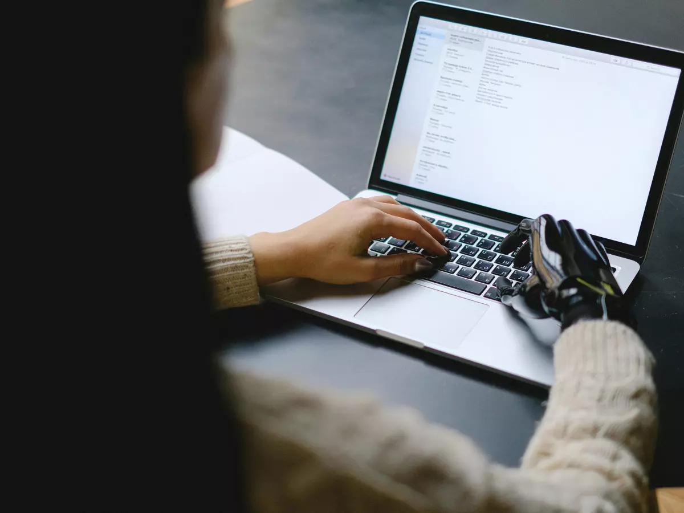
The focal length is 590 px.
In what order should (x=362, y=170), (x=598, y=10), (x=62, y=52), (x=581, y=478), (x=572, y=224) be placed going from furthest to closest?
(x=598, y=10), (x=362, y=170), (x=572, y=224), (x=581, y=478), (x=62, y=52)

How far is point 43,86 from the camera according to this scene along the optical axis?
22 centimetres

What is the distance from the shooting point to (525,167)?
824 mm

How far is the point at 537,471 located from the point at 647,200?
0.44 m

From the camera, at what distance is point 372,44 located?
4.61 ft

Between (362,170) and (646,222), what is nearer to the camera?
(646,222)

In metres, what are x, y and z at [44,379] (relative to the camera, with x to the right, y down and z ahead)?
(-0.14, 0.06, 0.28)

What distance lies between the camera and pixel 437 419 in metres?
0.60

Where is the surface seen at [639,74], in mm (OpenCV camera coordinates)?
(386, -235, 761)

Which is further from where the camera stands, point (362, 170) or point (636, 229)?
point (362, 170)

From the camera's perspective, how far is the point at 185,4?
0.24m

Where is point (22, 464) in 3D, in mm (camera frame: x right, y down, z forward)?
(-166, 108, 305)

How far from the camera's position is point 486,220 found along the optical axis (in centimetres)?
90

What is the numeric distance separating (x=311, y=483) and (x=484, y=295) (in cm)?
43

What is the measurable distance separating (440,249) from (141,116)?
1.91 ft

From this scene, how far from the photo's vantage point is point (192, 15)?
0.83 feet

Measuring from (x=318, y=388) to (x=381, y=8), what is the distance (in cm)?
140

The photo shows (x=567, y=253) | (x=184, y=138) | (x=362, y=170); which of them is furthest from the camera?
(x=362, y=170)

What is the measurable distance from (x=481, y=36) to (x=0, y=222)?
2.43 ft

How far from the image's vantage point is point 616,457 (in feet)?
1.56

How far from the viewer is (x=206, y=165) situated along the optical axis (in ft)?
1.21

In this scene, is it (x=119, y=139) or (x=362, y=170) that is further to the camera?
(x=362, y=170)

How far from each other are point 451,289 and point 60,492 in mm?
523
